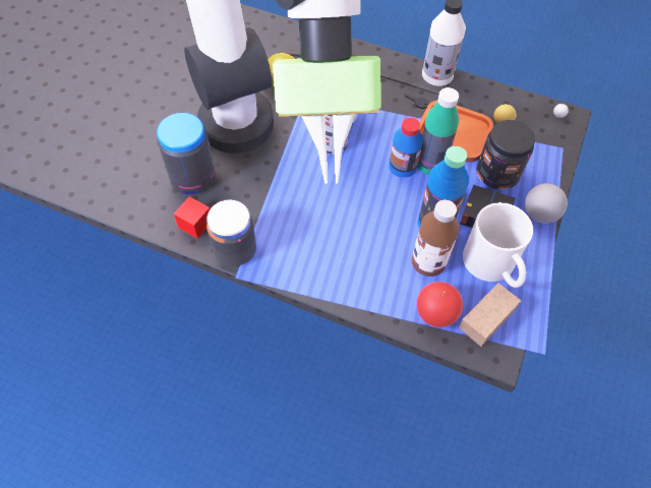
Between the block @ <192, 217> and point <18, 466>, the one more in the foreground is the block @ <192, 217>.
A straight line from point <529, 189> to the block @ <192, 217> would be 581 millimetres long.
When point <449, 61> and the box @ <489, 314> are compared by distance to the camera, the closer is the box @ <489, 314>.
